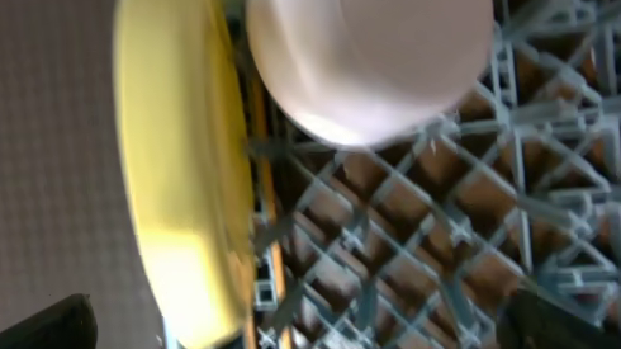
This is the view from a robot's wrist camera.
| side offset from the jaws to the yellow plate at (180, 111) (meters; use signs: + is left) | +0.04 |
| remaining TCP advance to the yellow plate (meters) | 0.06 |
